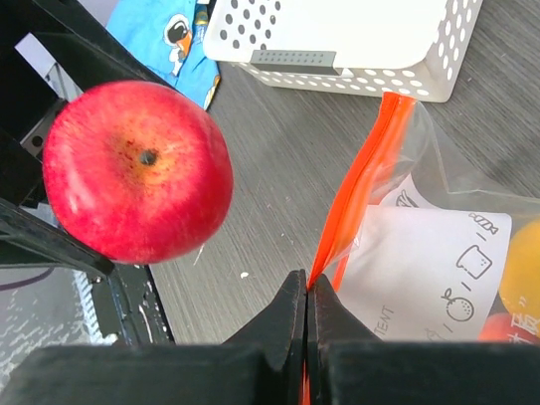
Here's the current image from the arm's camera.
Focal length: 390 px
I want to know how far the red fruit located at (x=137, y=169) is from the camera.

approximately 6.0 inches

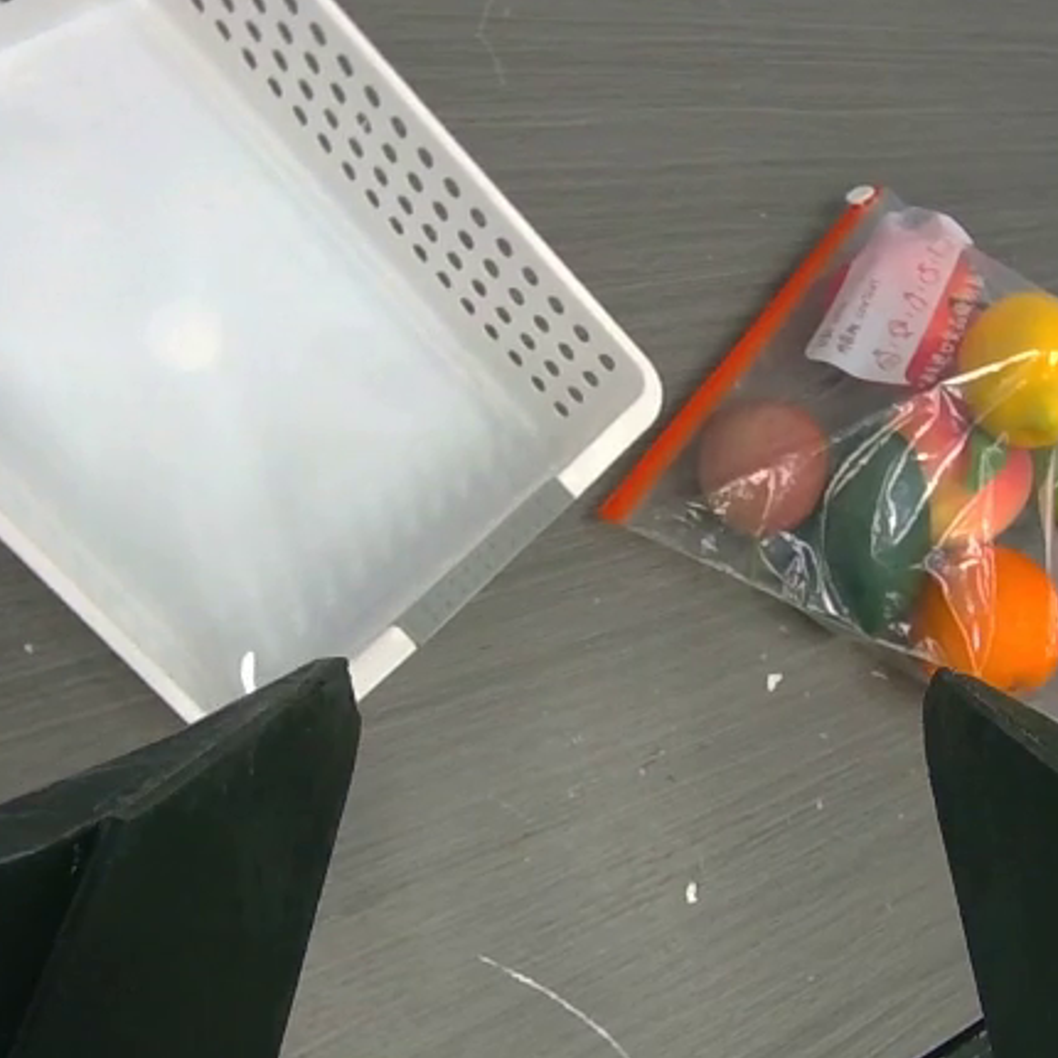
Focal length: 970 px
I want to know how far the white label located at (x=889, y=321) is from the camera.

approximately 18.0 inches

